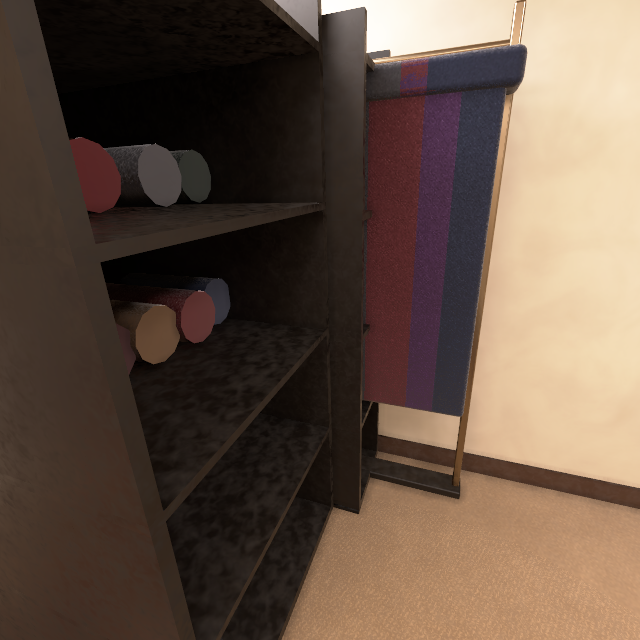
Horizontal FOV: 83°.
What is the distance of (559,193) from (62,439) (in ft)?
6.64

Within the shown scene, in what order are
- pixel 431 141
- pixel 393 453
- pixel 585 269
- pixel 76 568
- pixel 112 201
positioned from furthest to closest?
pixel 393 453 → pixel 585 269 → pixel 431 141 → pixel 112 201 → pixel 76 568

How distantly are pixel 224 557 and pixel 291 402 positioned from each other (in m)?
0.77

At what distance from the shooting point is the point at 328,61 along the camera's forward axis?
1.30 metres

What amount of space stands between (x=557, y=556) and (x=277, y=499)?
4.765 feet

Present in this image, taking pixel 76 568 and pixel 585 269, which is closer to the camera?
pixel 76 568

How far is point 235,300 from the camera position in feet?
5.75

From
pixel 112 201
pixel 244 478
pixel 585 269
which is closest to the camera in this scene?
pixel 112 201

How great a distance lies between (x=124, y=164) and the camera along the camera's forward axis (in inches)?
45.42

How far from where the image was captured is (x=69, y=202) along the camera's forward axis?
19.87 inches

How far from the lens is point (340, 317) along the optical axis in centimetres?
164.3

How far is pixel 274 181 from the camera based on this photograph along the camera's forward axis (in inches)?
58.09

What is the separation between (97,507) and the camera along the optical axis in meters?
0.75

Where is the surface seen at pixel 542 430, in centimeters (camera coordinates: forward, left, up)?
(205.1, -127.0, -63.1)

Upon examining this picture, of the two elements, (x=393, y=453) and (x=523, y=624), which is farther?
(x=393, y=453)

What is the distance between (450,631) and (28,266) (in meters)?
1.94

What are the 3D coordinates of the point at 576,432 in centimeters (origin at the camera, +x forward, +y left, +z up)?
(198.8, -142.0, -62.3)

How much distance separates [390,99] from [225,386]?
127.2 cm

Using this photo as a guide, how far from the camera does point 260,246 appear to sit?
1603 millimetres

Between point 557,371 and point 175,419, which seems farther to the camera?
point 557,371

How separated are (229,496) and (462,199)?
5.011ft

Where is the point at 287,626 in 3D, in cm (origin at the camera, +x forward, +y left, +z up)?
(152.4, 13.8, -130.0)

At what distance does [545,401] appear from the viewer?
198.8cm
